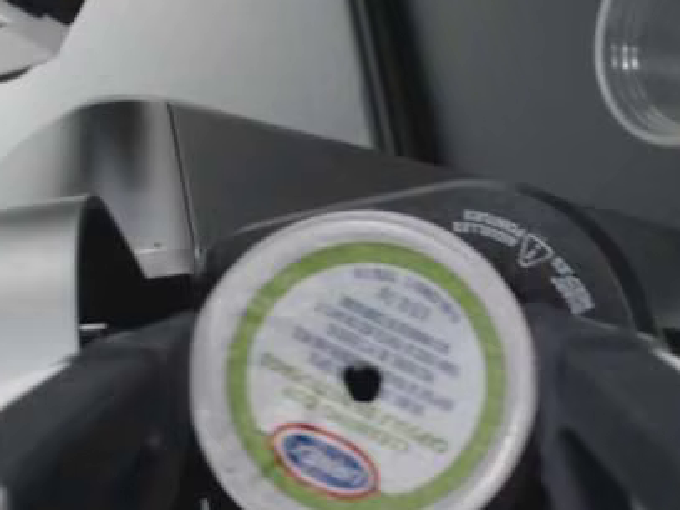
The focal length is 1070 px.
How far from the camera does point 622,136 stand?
20.03 inches

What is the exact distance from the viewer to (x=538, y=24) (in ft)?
1.85

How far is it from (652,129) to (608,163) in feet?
0.35

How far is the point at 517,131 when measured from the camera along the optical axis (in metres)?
0.57

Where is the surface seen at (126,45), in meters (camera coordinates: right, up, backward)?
(-0.175, 0.171, -0.880)

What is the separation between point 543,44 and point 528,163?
62 millimetres

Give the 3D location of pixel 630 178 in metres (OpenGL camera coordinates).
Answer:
(0.137, 0.036, -0.501)

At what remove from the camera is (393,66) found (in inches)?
26.25

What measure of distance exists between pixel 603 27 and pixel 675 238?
0.294 ft

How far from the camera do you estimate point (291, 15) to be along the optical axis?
2.403 feet

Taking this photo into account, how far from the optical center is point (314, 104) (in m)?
0.70

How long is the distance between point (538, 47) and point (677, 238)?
190mm

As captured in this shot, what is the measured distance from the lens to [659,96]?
0.43 metres

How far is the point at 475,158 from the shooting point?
0.60 meters

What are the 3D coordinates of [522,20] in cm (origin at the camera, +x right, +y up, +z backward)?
(9.8, 12.6, -57.5)

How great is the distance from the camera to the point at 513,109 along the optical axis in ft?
1.89

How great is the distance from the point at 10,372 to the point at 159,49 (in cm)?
71.3

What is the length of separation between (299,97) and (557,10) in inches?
8.44
